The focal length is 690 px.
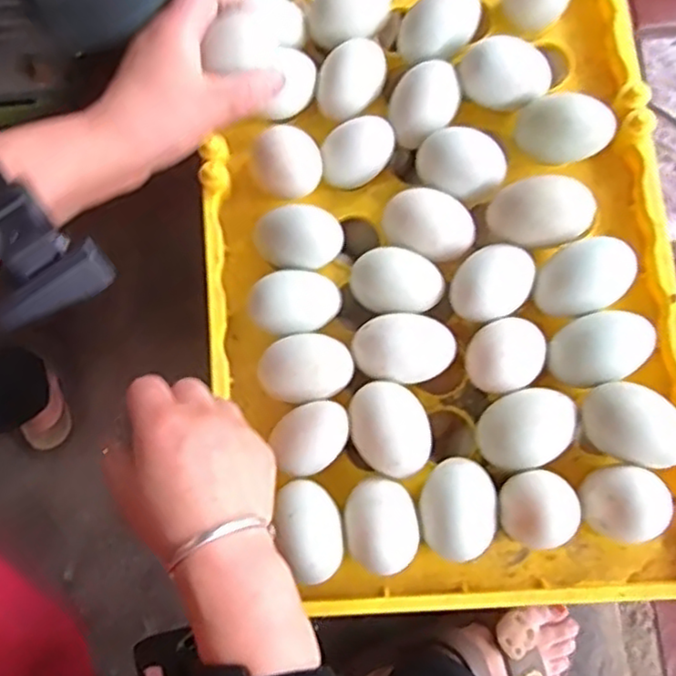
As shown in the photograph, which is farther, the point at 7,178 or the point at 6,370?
the point at 6,370

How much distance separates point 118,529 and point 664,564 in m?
0.598

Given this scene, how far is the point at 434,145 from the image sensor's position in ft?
1.508

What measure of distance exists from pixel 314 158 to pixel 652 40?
770 mm

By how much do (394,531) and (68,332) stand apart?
56.2cm

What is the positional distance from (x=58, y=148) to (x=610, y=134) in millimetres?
336

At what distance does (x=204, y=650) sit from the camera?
305mm

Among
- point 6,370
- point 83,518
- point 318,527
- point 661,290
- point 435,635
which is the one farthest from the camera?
point 83,518

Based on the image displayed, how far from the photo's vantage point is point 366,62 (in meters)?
0.485

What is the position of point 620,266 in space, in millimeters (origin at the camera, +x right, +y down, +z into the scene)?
(170, -43, 440)

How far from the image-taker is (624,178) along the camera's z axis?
1.563ft

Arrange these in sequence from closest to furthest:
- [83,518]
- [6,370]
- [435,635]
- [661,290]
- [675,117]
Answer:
[661,290], [6,370], [435,635], [83,518], [675,117]

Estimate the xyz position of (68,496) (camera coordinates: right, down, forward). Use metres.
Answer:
(-0.329, 0.194, 0.810)

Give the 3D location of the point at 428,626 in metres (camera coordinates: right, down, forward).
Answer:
(0.091, 0.301, 0.720)

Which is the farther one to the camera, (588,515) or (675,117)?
(675,117)

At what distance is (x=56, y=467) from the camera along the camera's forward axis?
815 millimetres

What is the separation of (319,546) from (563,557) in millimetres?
149

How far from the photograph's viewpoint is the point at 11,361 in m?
0.634

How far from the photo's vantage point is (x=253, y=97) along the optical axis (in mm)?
405

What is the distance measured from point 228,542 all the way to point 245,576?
18 millimetres

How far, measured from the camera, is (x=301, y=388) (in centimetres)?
42.2

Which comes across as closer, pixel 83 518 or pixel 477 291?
pixel 477 291

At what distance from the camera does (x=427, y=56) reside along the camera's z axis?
0.479 meters
